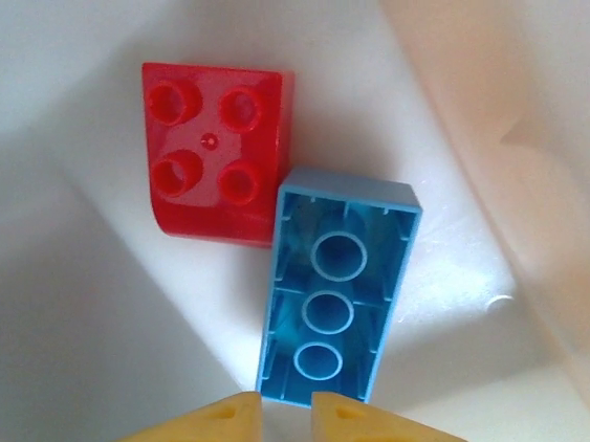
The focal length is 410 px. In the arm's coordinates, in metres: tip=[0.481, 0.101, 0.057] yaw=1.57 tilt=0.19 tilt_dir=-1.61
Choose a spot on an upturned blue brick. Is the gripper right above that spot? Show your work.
Upturned blue brick: at (336, 288)
Where the gripper would land: (301, 351)
Error right in the picture ≈ 0.009 m
Error up in the picture ≈ 0.021 m
Picture right, in the arm's axes = (cos(yaw), sin(yaw)) = (cos(1.57), sin(1.57)) = (0.001, 1.000)
Picture up, in the arm's axes = (-sin(yaw), cos(yaw)) = (-1.000, 0.001)
Move = error right · picture right + error up · picture up = 0.009 · (0.001, 1.000) + 0.021 · (-1.000, 0.001) = (-0.021, 0.009) m
Goal = tip + move = (0.481, 0.101) + (-0.021, 0.009) = (0.460, 0.110) m
Length of the move = √((-0.021)² + 0.009²) = 0.023 m
Lined up (within 0.02 m)? 0.023 ≥ 0.02, so no
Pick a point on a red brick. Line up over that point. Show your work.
Red brick: at (215, 147)
Where the gripper would land: (301, 351)
Error right in the picture ≈ -0.021 m
Error up in the picture ≈ 0.054 m
Picture right, in the arm's axes = (cos(yaw), sin(yaw)) = (cos(1.57), sin(1.57)) = (0.001, 1.000)
Picture up, in the arm's axes = (-sin(yaw), cos(yaw)) = (-1.000, 0.001)
Move = error right · picture right + error up · picture up = -0.021 · (0.001, 1.000) + 0.054 · (-1.000, 0.001) = (-0.054, -0.021) m
Goal = tip + move = (0.481, 0.101) + (-0.054, -0.021) = (0.427, 0.080) m
Length of the move = √((-0.054)² + (-0.021)²) = 0.058 m
Lined up to begin with (within 0.02 m)? 0.058 ≥ 0.02, so no
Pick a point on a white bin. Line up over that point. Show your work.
White bin: at (53, 314)
Where the gripper would land: (301, 351)
Error right in the picture ≈ -0.082 m
Error up in the picture ≈ -0.002 m
Picture right, in the arm's axes = (cos(yaw), sin(yaw)) = (cos(1.57), sin(1.57)) = (0.001, 1.000)
Picture up, in the arm's axes = (-sin(yaw), cos(yaw)) = (-1.000, 0.001)
Move = error right · picture right + error up · picture up = -0.082 · (0.001, 1.000) + (-0.002) · (-1.000, 0.001) = (0.002, -0.082) m
Goal = tip + move = (0.481, 0.101) + (0.002, -0.082) = (0.483, 0.019) m
Length of the move = √(0.002² + (-0.082)²) = 0.082 m
Lined up to begin with (within 0.02 m)? 0.082 ≥ 0.02, so no
